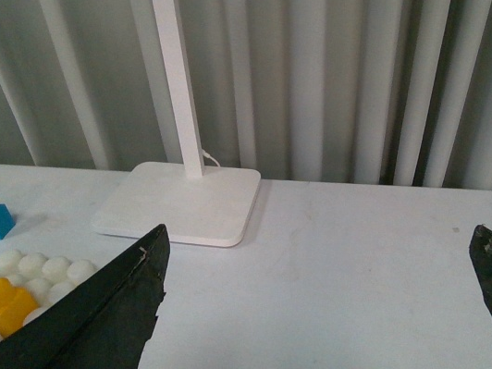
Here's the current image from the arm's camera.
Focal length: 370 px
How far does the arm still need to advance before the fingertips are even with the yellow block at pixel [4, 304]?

5.4 inches

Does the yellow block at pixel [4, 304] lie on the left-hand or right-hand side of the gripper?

left

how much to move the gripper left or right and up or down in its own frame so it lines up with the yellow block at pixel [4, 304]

10.1 inches to the left; 8.4 inches down

